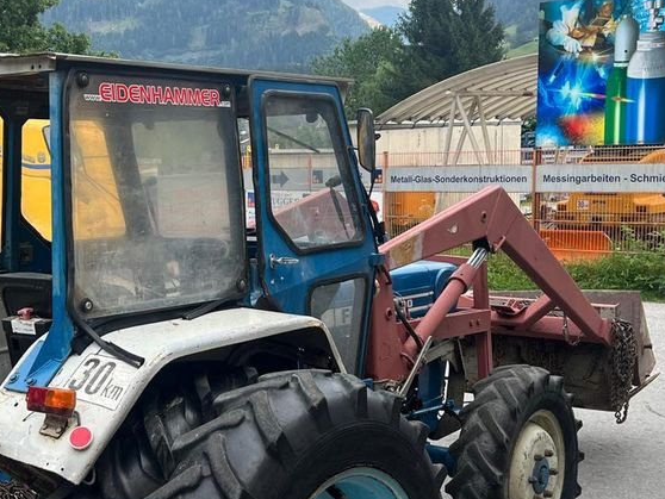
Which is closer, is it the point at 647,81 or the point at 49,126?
the point at 49,126

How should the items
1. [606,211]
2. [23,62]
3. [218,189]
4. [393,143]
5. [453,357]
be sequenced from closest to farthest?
[23,62] → [218,189] → [453,357] → [606,211] → [393,143]

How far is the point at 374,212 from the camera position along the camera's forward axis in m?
4.25

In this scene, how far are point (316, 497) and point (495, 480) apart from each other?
1.63m

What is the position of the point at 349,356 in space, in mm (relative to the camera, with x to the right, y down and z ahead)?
(68, 443, 4247)

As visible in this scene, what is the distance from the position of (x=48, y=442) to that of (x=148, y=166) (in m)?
0.96

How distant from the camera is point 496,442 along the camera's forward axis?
4495mm

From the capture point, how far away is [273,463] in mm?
2691

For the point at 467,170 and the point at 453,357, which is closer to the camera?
the point at 453,357

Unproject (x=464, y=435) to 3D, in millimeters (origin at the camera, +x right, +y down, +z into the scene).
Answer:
(568, 811, 4529)

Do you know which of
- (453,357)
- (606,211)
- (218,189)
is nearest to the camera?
(218,189)

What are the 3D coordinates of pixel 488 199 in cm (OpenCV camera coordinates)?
(77, -25, 528)

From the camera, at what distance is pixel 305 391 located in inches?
114

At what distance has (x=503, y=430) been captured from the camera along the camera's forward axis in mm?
4543

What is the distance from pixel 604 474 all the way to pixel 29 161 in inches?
160

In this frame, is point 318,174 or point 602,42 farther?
point 602,42

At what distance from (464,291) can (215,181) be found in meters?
2.11

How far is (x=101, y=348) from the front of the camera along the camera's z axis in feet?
9.41

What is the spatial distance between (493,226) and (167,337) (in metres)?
2.73

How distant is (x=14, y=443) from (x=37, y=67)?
3.49 feet

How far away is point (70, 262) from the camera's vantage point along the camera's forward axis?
9.73 ft

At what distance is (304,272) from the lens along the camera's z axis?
3.82m

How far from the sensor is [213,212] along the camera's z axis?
11.2 ft
